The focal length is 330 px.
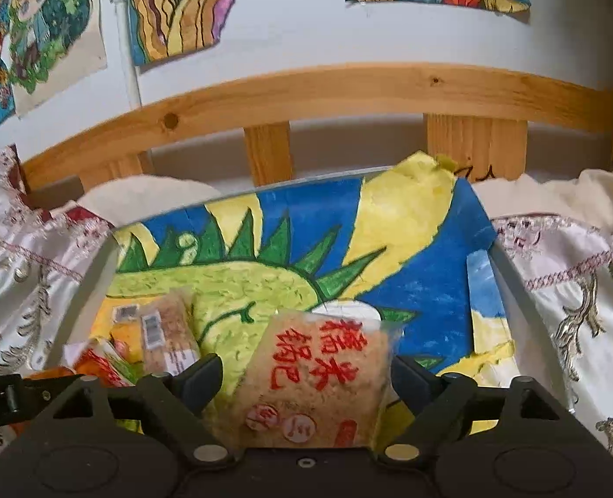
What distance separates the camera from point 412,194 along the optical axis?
27.3 cm

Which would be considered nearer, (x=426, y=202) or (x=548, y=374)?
(x=548, y=374)

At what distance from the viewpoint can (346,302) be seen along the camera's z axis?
22.5 centimetres

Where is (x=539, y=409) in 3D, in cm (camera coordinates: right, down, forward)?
(6.4, 4.2, 6.4)

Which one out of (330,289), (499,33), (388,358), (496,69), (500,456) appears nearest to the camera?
(500,456)

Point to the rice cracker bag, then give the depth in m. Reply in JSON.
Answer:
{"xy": [321, 377], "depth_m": 0.155}

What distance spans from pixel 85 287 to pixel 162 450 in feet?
0.957

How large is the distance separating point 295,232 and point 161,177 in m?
0.200

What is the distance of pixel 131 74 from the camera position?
1.189ft

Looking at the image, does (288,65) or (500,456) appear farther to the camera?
(288,65)

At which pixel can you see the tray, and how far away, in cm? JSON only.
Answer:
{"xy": [504, 281], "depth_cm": 18.1}

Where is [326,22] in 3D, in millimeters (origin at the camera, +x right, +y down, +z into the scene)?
(22, -267, 315)

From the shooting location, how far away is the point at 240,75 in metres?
0.357

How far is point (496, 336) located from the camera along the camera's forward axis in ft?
0.548

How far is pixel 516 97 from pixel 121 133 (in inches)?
17.62

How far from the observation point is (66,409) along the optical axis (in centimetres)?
6.2

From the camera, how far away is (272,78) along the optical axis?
11.63 inches

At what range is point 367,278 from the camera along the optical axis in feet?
0.780

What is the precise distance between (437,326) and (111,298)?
29.0cm
